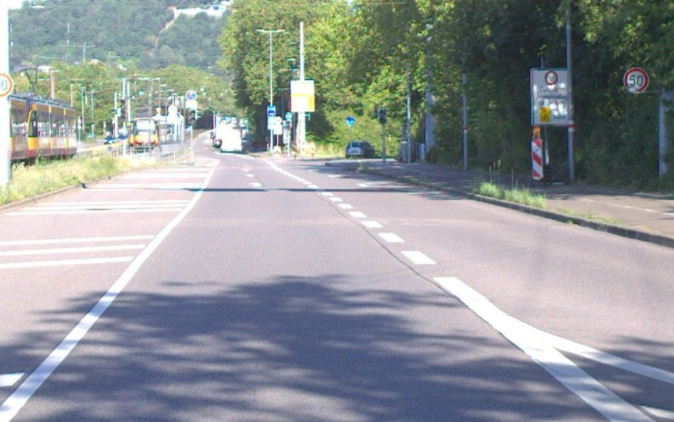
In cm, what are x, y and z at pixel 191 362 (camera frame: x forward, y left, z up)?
(1672, 99, -103)

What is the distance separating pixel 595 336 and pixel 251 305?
4.07 m

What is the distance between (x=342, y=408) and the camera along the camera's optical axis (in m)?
13.9

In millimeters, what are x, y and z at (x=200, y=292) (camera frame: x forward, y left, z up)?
(23692, 1322, -790)

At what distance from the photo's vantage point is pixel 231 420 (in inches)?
520

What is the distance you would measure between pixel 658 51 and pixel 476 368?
49.6m

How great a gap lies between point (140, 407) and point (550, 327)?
6458 mm

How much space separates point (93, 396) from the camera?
14.4 m

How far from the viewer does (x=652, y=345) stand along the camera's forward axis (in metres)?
18.3

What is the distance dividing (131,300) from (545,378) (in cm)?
758

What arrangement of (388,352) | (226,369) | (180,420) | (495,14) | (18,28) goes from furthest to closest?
(495,14)
(18,28)
(388,352)
(226,369)
(180,420)

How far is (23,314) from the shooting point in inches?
814

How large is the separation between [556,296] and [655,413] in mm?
9608

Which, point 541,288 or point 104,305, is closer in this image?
point 104,305

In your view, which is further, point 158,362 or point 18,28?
point 18,28

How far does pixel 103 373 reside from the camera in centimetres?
1590

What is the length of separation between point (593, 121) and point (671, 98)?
686 centimetres

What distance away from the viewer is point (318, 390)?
48.8 feet

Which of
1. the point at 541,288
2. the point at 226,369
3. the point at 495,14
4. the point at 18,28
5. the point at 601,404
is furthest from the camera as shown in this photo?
the point at 495,14

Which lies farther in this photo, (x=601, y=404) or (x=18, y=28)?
(x=18, y=28)

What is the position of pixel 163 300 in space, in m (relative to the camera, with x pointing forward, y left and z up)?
(22.71, 1.61, -0.82)

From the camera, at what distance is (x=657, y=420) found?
1344 cm

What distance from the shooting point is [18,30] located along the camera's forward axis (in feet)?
190
